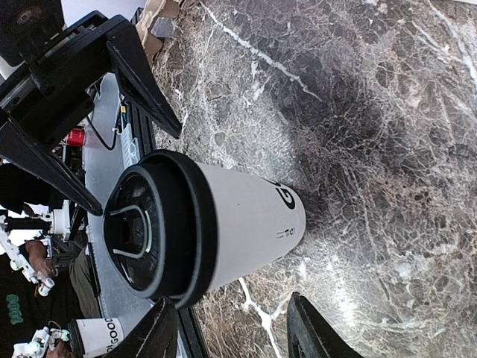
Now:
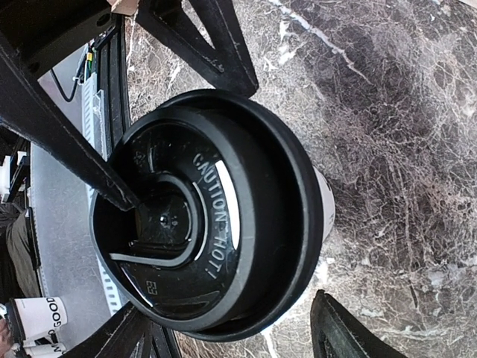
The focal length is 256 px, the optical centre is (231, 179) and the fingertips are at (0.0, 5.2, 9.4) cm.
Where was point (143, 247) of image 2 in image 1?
[130, 246]
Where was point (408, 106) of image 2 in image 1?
[354, 113]
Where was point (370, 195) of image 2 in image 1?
[331, 199]
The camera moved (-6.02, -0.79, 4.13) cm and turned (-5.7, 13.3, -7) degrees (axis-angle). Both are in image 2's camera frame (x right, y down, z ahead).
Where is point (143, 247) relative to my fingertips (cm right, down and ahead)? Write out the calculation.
In image 1: (130, 246)
Lens distortion: too large to triangulate
Estimated depth ≈ 8.1 cm
Right of the camera ≈ -3.0 cm
Down from the camera ≈ 2.3 cm
Offset = (right, down, depth) - fingertips = (-3.0, 2.3, 8.1) - (0.0, 5.2, 9.4) = (-3.0, -2.9, -1.3) cm
Between the fingers? no
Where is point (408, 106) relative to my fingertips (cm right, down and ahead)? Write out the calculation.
In image 1: (354, 113)
Lens distortion: too large to triangulate
Estimated depth ≈ 13.4 cm
Right of the camera ≈ 11.5 cm
Down from the camera ≈ -4.7 cm
Offset = (right, down, depth) - fingertips = (11.5, -4.7, 13.4) - (0.0, 5.2, 9.4) = (11.5, -9.9, 4.0) cm
Between the fingers? no
